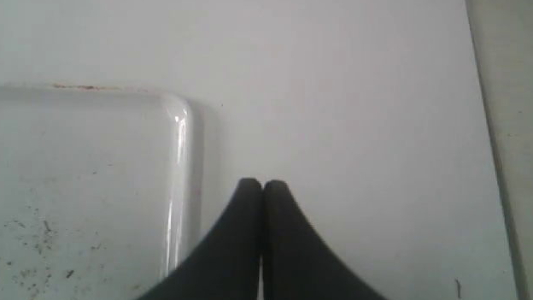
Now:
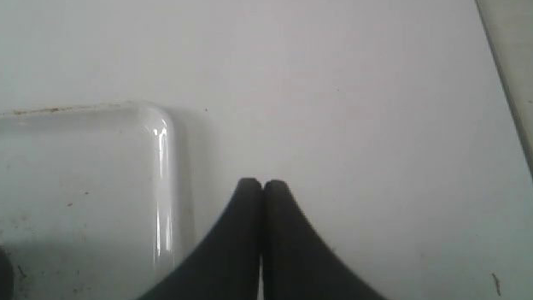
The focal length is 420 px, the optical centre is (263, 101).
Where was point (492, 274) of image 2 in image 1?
[455, 280]
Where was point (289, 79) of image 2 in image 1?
[299, 87]
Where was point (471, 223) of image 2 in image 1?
[444, 234]
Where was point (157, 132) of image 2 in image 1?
[178, 118]
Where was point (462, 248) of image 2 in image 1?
[434, 255]
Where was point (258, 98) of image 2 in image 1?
[269, 101]
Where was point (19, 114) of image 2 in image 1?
[56, 86]
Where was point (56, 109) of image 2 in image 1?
[90, 87]
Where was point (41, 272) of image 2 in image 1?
[64, 228]
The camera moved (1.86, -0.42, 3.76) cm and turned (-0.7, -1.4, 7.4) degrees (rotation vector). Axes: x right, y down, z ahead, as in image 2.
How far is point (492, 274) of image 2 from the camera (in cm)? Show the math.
In image 1: (455, 280)
Lens distortion: small
With the camera's turn undone = (455, 280) rotated by (0.7, 1.4, -7.4) degrees = (488, 249)
Shift in y = 249 - 274 = -25 px
Pixels from centre = 249 - 101 = 148 px
Depth = (focal length * move down - pixels from centre * move ahead) / shift = (420 * (-0.42) - 148 * 3.76) / (-25) = (-176.4 - 556.48) / (-25) = -732.88 / (-25) = 29.3 cm
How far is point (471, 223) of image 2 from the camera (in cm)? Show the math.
In image 1: (444, 234)
Lens distortion: small
With the camera's turn undone = (444, 234) rotated by (0.7, 1.4, -7.4) degrees = (471, 205)
Shift in y = 205 - 223 = -18 px
Pixels from centre = 205 - 101 = 104 px
Depth = (focal length * move down - pixels from centre * move ahead) / shift = (420 * (-0.42) - 104 * 3.76) / (-18) = (-176.4 - 391.04) / (-18) = -567.44 / (-18) = 31.5 cm
